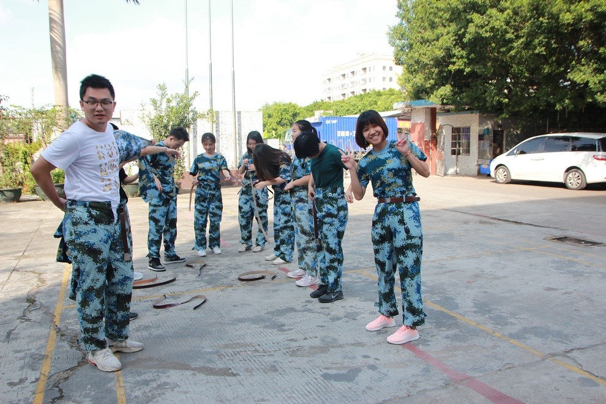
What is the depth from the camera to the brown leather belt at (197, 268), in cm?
628.7
